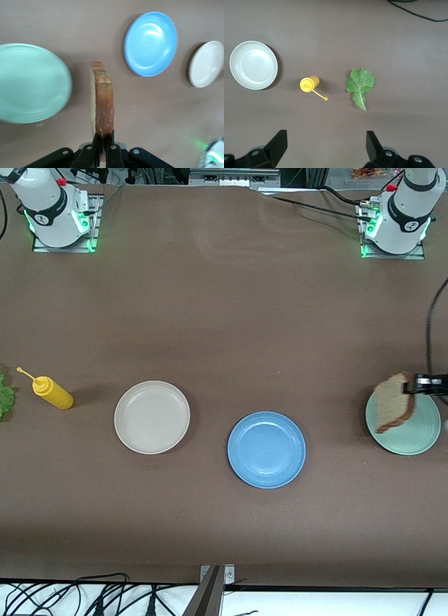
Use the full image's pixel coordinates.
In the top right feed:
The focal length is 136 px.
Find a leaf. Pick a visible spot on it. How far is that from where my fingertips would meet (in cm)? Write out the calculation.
Where the fingertips would meet: pixel (328, 134), depth ≈ 16.4 cm
Leaf: pixel (360, 86), depth ≈ 56.0 cm
Forward = object depth - fingertip depth = 56.0 - 16.4 = 39.6 cm
Right of the fingertips ≈ 10.9 cm
Down from the fingertips ≈ -5.4 cm
Total distance = sqrt(forward^2 + right^2 + down^2) = sqrt(39.6^2 + 10.9^2 + (-5.4)^2) = 41.4 cm
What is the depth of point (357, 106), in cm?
59.8
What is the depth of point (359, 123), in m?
0.608
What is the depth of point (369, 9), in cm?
53.7
